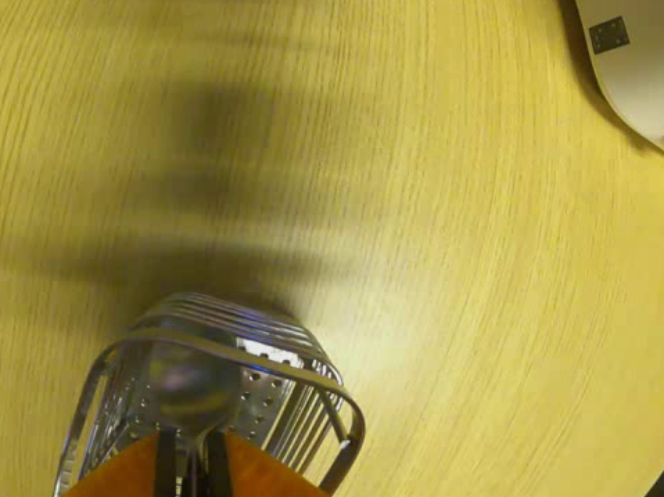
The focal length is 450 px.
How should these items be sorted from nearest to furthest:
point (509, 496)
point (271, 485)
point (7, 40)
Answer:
point (271, 485) → point (7, 40) → point (509, 496)

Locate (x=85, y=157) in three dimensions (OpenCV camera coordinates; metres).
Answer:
(-0.118, -0.054, 0.195)

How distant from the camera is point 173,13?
0.657ft

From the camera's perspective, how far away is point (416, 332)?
214 millimetres

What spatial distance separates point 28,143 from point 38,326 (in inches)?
4.40

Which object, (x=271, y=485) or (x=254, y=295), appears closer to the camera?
(x=271, y=485)

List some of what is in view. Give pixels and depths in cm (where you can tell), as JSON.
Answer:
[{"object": "round wooden table", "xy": [405, 206], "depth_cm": 21.3}, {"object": "wire cutlery holder", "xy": [115, 402]}, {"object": "metal spoon", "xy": [193, 389]}]

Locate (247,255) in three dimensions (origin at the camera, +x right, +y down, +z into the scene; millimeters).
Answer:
(-38, 4, 204)

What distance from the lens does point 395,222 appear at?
0.212 metres

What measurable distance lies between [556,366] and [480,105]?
0.530 feet

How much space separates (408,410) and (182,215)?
0.510 ft

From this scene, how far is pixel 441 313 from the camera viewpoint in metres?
0.215

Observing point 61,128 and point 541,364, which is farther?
point 541,364

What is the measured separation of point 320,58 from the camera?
209mm

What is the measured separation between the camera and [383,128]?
21.2cm

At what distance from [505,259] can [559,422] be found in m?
0.122

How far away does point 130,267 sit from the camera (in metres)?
0.197

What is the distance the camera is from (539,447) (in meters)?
0.230
